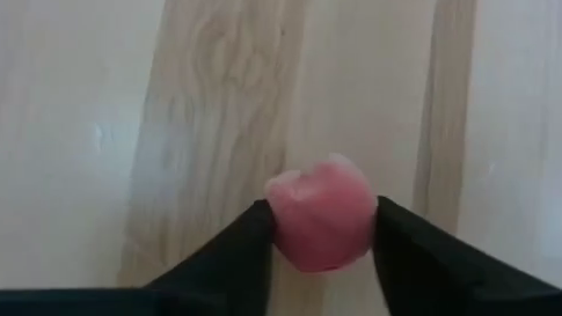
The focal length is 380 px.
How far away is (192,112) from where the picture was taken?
4.75 inches

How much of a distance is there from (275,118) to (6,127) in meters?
0.08

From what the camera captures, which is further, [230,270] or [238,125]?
[238,125]

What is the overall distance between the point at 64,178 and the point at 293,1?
9.3 cm

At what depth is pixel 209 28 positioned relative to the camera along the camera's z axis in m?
0.12

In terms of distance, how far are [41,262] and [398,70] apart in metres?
0.13

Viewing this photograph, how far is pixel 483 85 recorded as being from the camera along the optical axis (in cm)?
12.7

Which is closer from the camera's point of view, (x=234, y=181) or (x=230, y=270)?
(x=230, y=270)

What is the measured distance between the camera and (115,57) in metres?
0.12

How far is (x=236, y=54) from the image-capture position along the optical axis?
0.402ft

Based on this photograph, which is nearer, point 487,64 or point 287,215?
point 287,215

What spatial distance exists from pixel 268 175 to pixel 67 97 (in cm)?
6.8

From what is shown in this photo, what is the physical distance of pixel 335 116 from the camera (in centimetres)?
12.3

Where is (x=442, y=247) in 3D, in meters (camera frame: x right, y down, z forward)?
(0.032, 0.017, 0.073)

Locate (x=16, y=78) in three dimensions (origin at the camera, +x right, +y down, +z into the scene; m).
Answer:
(-0.084, -0.025, 0.118)

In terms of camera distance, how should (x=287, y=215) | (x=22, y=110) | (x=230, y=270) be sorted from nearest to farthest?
(x=230, y=270) < (x=287, y=215) < (x=22, y=110)

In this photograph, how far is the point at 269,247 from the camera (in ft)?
0.30

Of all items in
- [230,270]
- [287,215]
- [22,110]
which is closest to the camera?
[230,270]

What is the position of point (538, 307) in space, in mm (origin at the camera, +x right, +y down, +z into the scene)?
(30, 18, 44)

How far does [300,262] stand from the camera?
100 millimetres

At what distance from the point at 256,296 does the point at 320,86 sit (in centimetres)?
7.2

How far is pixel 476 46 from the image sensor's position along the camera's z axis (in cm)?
12.7

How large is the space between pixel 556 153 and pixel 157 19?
0.467 ft
